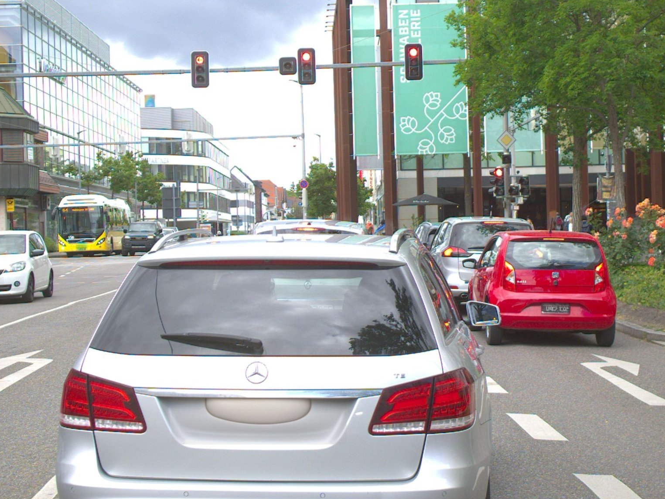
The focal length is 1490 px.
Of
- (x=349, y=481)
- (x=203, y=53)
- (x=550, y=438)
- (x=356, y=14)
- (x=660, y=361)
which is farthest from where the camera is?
(x=356, y=14)

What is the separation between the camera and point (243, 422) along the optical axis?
223 inches

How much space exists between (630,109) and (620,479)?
26.9 m

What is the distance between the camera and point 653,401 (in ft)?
43.6

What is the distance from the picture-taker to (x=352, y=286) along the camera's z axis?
19.1 feet

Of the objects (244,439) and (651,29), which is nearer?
(244,439)

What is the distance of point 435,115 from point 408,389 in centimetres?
6790

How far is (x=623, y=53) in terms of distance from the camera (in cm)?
2940

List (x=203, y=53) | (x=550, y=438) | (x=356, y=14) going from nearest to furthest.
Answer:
(x=550, y=438) → (x=203, y=53) → (x=356, y=14)

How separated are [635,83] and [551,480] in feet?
74.9

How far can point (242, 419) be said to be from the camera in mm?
5660

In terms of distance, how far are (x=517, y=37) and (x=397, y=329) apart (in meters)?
27.5

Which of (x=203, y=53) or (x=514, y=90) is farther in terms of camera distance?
(x=203, y=53)

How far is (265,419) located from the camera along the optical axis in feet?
18.8

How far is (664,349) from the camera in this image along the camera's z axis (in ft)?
61.9

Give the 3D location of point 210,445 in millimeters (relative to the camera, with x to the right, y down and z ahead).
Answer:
(-468, 744, 5718)

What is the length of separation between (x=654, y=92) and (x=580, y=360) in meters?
13.2

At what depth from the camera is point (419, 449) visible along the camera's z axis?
564 cm

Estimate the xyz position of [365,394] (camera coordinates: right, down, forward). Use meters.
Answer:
(0.12, 0.55, 5.65)

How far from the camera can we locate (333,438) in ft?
18.3

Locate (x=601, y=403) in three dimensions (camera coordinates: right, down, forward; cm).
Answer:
(234, 133, 1301)

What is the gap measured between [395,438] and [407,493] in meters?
0.21

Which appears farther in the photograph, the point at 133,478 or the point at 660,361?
the point at 660,361
